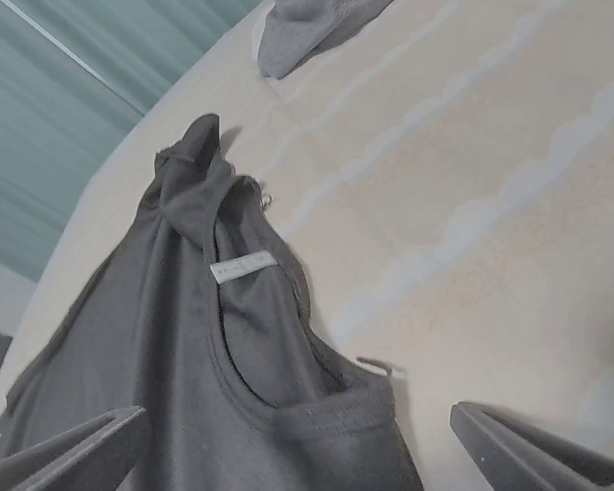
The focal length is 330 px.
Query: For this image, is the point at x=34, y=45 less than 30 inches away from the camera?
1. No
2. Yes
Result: 1
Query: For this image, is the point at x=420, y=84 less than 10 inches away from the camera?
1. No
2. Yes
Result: 2
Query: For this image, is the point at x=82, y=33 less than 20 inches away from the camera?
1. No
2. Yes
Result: 1
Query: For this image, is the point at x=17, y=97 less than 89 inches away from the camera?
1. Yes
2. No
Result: 1
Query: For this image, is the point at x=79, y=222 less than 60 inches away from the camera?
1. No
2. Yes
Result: 2
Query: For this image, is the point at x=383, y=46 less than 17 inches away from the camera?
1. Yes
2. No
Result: 1
